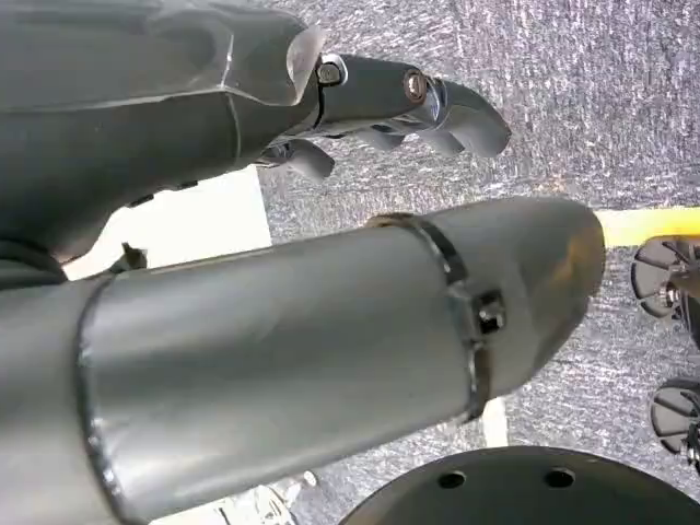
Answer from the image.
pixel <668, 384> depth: 502mm
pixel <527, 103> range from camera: 550mm
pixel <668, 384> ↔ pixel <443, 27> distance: 514mm
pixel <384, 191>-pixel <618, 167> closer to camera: Pixel <618, 167>
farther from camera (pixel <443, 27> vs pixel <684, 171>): Pixel <443, 27>
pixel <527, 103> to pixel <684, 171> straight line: 187mm
